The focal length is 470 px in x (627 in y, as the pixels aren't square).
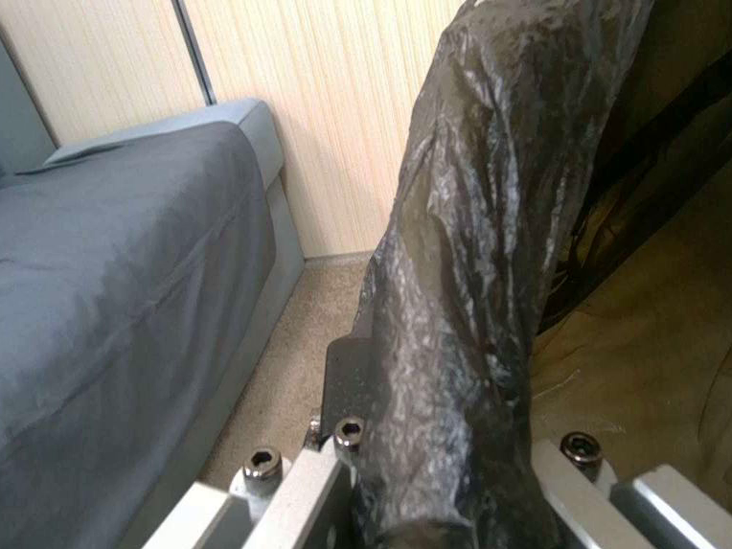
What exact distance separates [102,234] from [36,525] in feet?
0.83

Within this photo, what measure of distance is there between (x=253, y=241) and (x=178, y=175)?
0.448ft

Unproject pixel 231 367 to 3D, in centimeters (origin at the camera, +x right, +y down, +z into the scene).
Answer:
(-19.7, 10.3, 67.9)

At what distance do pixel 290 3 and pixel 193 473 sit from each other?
53.6 cm

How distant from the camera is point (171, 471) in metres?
0.56

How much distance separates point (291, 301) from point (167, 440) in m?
0.39

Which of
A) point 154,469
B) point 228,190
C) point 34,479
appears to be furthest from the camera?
point 228,190

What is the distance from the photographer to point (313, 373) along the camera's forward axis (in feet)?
2.44

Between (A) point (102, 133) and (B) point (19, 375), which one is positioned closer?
(B) point (19, 375)

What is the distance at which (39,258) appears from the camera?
1.786ft

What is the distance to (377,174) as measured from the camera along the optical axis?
868 mm

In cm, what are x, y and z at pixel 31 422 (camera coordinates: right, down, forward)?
(-29.0, 9.6, 39.5)

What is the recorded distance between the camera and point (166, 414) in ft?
1.76

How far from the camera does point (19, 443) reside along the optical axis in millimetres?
385

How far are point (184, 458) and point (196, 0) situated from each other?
21.28 inches

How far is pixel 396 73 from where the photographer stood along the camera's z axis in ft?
2.46

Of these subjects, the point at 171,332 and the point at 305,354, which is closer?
the point at 171,332

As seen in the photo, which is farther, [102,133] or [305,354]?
[102,133]

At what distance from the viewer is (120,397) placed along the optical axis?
477 millimetres

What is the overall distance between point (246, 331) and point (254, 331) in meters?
0.04

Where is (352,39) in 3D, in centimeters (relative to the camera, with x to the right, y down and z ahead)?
(-2.2, -27.3, 73.5)

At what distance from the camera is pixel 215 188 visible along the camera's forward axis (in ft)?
2.15

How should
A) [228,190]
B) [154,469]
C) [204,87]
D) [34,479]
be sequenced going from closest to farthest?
1. [34,479]
2. [154,469]
3. [228,190]
4. [204,87]
